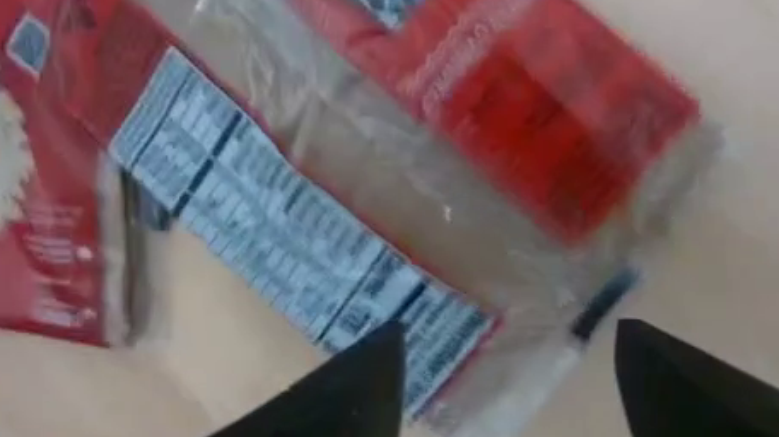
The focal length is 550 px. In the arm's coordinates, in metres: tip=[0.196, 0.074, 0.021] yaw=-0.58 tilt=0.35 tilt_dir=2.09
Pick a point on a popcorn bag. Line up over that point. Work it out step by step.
Popcorn bag: at (14, 185)
Spot straight below the gripper: (530, 305)
Error right in the picture ~ -0.157 m
Error up in the picture ~ 0.024 m
Picture right, in the arm's axes = (cos(yaw), sin(yaw)) = (cos(-0.58), sin(-0.58)) = (0.836, -0.548)
Picture up, in the arm's axes = (-sin(yaw), cos(yaw)) = (0.548, 0.836)
Move = error right * picture right + error up * picture up = -0.157 * (0.836, -0.548) + 0.024 * (0.548, 0.836) = (-0.118, 0.106) m
Target = tip + move = (0.196, 0.074) + (-0.118, 0.106) = (0.078, 0.180) m
Distance to move = sqrt((-0.118)**2 + 0.106**2) = 0.159 m
Lined up already (within 0.02 m)? 0.159 >= 0.02, so no
